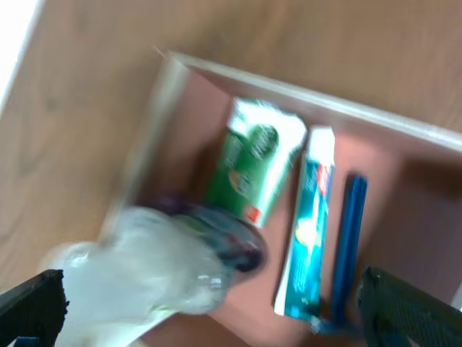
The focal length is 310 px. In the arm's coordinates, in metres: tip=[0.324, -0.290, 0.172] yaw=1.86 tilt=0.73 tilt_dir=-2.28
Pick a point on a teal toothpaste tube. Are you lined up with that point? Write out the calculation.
Teal toothpaste tube: at (296, 299)
Going straight down, the gripper lands at: (292, 246)
Offset right in the picture ≈ 0.001 m
Offset up in the picture ≈ -0.040 m
Picture right, in the arm's axes = (cos(yaw), sin(yaw)) = (cos(1.86), sin(1.86)) = (-0.285, 0.958)
Picture up, in the arm's axes = (-sin(yaw), cos(yaw)) = (-0.958, -0.285)
Move = offset right · picture right + offset up · picture up = 0.001 · (-0.285, 0.958) + (-0.040) · (-0.958, -0.285) = (0.038, 0.012) m
Goal = tip + move = (0.324, -0.290) + (0.038, 0.012) = (0.362, -0.278) m
Length of the move = √(0.038² + 0.012²) = 0.040 m
Lined up (within 0.02 m)? 0.040 ≥ 0.02, so no
